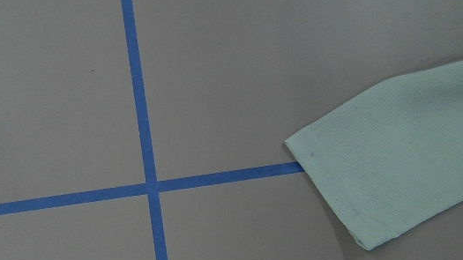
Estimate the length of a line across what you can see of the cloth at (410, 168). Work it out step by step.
Physical size ≈ 12.3 cm
Endpoints: (367, 90), (435, 214)
Size in pixels = √((435 - 367)² + (214 - 90)²) = 141 px
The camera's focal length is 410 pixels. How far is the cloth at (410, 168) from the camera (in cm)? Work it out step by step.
Depth = focal length × physical size / size in pixels = 410 × 12.3 / 141 = 35.8 cm
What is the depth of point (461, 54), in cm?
37.0
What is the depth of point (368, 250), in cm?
34.6
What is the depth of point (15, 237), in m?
0.361
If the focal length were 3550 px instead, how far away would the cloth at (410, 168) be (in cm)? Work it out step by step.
Depth = focal length × physical size / size in pixels = 3550 × 12.3 / 141 = 309.7 cm
